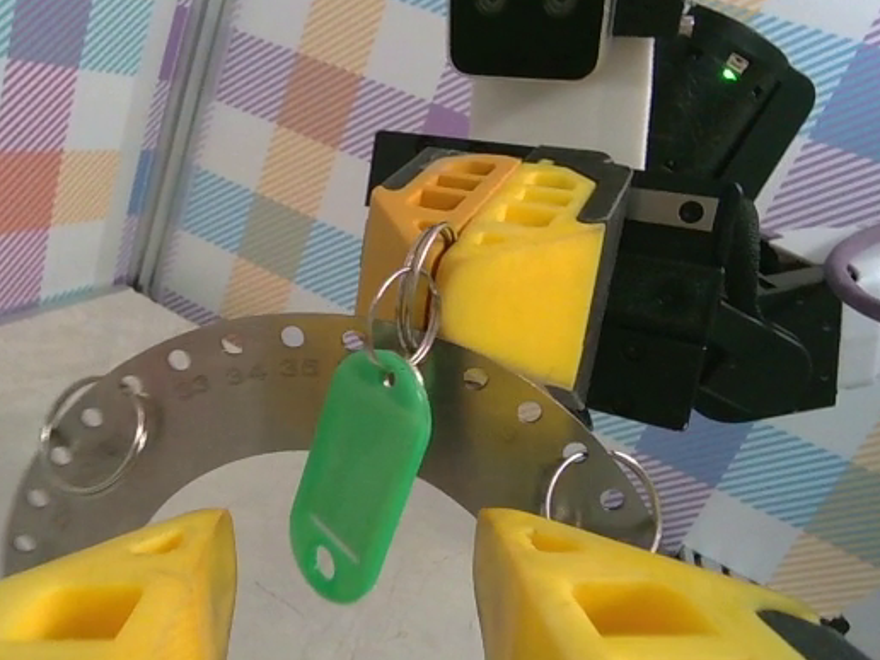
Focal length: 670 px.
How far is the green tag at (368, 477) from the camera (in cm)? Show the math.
True span ≈ 1.7 cm
Endpoints: (309, 458), (408, 491)
Apparent span = sqrt((408 - 309)^2 + (491 - 458)^2) = 104 px
Depth = focal length * true span / apparent span = 670 * 1.7 / 104 = 11.0 cm
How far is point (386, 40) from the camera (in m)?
0.749
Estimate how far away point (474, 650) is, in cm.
48.6
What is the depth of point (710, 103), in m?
0.228
